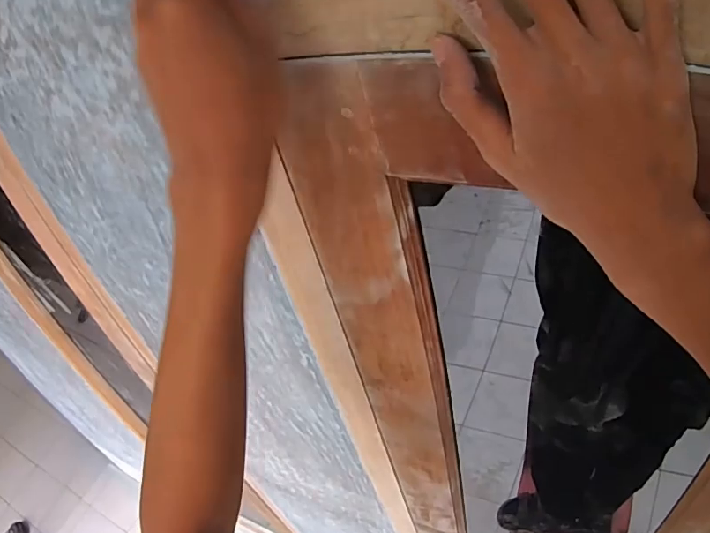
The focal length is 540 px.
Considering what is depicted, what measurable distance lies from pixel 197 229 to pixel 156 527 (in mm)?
195

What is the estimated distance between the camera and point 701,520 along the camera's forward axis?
404 millimetres

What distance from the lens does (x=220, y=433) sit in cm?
29.1

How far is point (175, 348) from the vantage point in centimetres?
27.3

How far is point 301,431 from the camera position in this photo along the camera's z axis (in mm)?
656

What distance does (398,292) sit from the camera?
373 millimetres

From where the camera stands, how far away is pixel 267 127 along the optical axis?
0.24m

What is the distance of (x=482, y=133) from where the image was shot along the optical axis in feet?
0.73

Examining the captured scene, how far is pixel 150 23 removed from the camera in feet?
0.68

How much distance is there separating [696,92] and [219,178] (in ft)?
0.70

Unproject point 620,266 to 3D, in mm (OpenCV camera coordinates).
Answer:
(115, 0, 215)

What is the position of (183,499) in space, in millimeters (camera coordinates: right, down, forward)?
(-100, 139, 291)

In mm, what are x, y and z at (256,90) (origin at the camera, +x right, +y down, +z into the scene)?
(-43, -79, 231)

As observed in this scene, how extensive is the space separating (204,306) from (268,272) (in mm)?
171

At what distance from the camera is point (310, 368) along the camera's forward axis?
20.36 inches
